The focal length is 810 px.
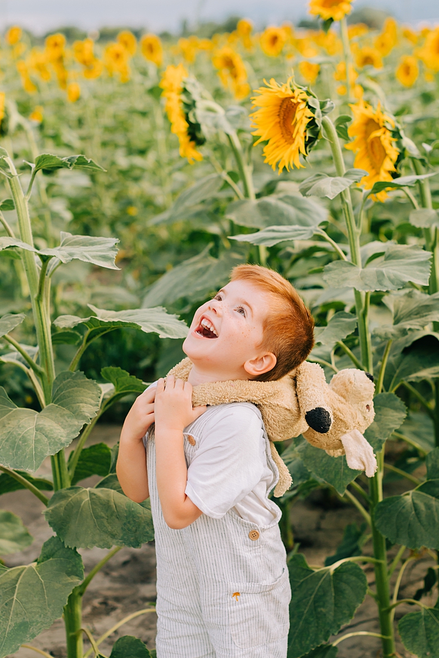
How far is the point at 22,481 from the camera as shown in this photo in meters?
1.86

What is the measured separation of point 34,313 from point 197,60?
7.66 meters

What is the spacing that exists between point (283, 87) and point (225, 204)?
1163mm

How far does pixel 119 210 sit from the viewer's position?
5.44 meters

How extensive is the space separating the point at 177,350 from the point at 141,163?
2799mm

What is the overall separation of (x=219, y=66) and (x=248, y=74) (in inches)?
18.4

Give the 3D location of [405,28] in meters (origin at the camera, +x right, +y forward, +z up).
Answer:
(1.81, 7.78, 2.91)

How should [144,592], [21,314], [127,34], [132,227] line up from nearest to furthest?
[21,314] < [144,592] < [132,227] < [127,34]

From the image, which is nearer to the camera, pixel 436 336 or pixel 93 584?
pixel 436 336

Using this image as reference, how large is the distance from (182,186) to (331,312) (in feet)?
7.29

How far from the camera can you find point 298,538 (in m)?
2.83

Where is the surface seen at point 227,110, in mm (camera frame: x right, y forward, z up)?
(27, 2639, 717)

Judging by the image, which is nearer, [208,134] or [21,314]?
[21,314]

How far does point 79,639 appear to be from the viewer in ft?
6.18

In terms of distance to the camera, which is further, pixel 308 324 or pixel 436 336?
pixel 436 336

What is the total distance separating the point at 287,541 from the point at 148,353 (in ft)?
6.00

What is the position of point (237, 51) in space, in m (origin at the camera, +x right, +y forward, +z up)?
(0.20, 8.90, 3.08)

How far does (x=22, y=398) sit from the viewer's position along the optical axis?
399 centimetres

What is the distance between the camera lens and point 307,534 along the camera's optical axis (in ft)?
9.33

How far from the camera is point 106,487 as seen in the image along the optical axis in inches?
69.4

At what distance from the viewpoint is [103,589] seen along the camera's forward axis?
2628 mm

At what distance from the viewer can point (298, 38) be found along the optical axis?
6888 mm

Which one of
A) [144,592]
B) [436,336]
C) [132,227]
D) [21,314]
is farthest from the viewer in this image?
[132,227]
